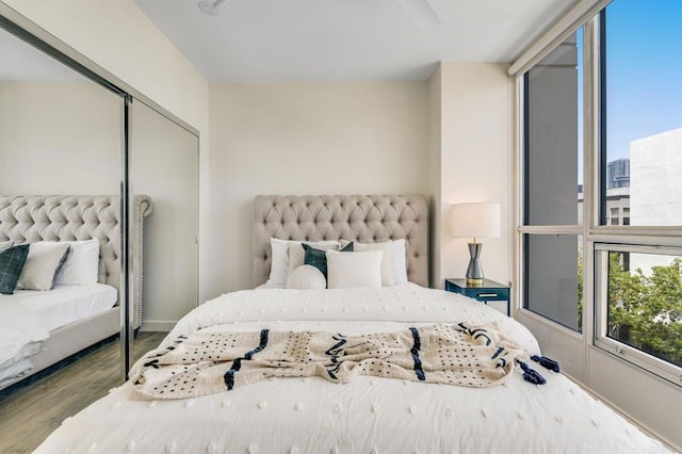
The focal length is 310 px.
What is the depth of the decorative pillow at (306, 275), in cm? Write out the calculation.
Edges: (286, 281), (326, 281)
Physical size ≈ 30.6 cm
Size in the image = 326 − 286 = 40 px
Distance from the camera = focal length × physical size / size in the image = 310 × 30.6 / 40 = 237.2 cm
